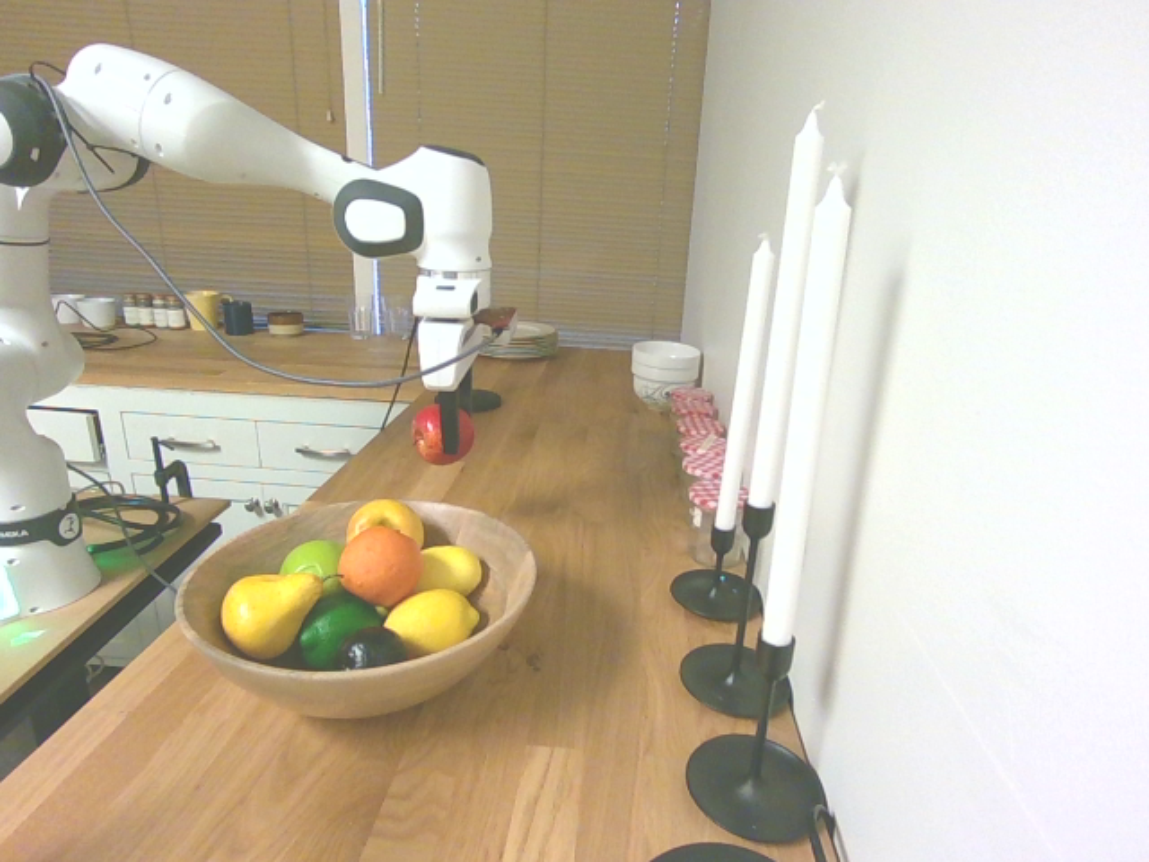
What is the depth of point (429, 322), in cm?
76.6
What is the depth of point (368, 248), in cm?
78.2
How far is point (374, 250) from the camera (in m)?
0.78
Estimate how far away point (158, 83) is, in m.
0.75
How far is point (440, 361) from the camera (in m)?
0.77
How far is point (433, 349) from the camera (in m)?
0.76
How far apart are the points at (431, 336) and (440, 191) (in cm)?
15.6
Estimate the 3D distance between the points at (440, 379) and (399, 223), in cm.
17.4
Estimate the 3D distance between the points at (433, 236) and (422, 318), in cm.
9.3
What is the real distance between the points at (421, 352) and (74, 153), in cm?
45.4
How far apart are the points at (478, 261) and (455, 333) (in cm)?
9.6
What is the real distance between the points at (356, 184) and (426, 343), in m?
0.19
